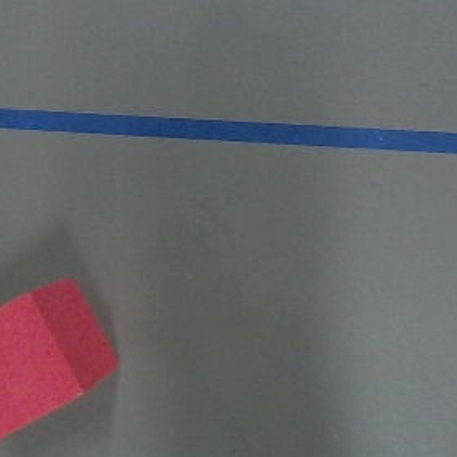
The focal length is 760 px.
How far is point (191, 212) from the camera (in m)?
0.376
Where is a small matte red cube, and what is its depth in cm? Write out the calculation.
Pixel: (38, 352)
Opposite edges: (2, 307), (58, 408)
Apparent size = √((58 − 2)² + (408 − 307)²) = 115 px
Real size ≈ 5.0 cm
Depth = focal length × real size ÷ apparent size = 760 × 5.0 ÷ 115 = 33.0 cm
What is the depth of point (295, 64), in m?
0.371
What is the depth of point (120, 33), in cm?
37.7
